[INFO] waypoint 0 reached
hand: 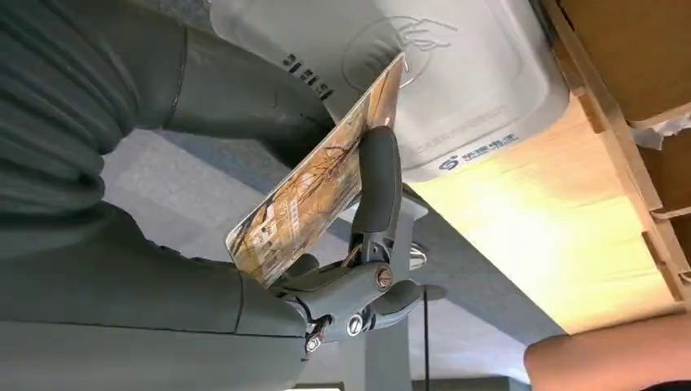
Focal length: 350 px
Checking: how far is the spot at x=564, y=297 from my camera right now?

around 37.1 cm

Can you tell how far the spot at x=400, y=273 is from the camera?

around 137.7 cm

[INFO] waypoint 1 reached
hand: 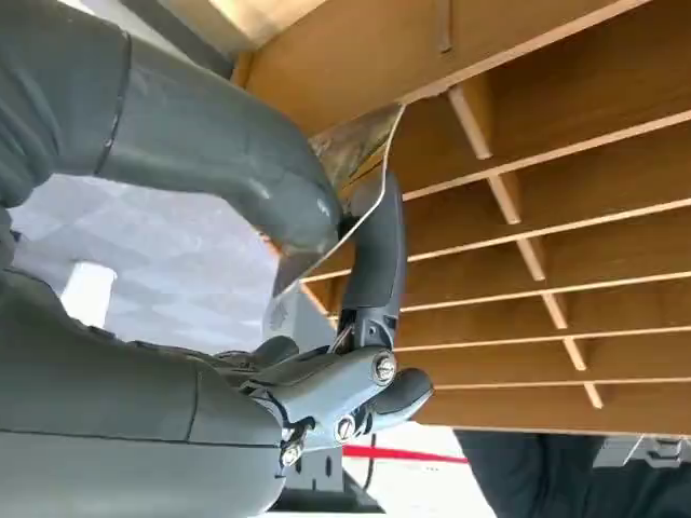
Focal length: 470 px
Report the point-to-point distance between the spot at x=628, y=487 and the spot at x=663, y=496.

around 4.9 cm

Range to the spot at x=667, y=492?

around 72.6 cm

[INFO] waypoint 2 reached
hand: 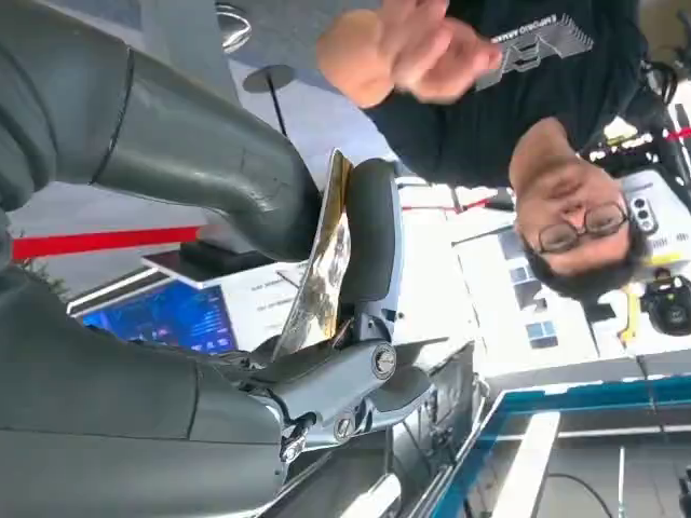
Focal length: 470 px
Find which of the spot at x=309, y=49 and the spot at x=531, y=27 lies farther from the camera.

the spot at x=309, y=49

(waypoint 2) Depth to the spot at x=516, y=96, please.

around 86.1 cm

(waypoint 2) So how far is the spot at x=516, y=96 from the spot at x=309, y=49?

around 174.9 cm

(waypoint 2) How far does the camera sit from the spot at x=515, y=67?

around 85.3 cm

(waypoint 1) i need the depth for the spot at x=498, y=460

around 73.6 cm

